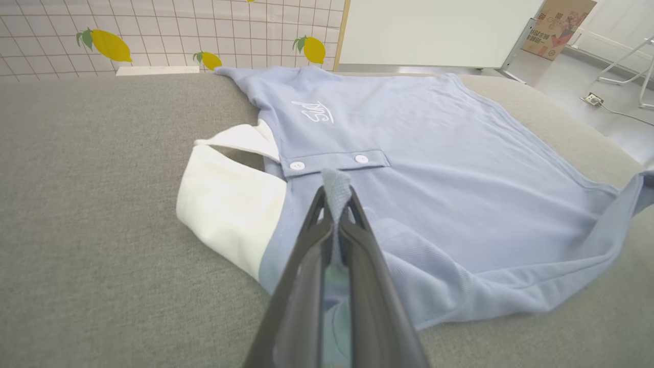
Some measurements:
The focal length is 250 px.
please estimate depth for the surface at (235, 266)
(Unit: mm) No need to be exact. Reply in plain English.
Somewhere near 170 millimetres.

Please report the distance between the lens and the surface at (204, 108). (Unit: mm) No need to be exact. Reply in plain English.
Its depth is about 281 millimetres.

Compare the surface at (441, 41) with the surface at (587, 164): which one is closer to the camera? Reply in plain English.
The surface at (587, 164) is closest.

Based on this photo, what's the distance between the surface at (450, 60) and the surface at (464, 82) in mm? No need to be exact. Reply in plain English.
Around 1020 millimetres.

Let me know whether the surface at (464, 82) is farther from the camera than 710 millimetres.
no

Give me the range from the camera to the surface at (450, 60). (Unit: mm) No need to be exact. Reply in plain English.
About 1330 millimetres.

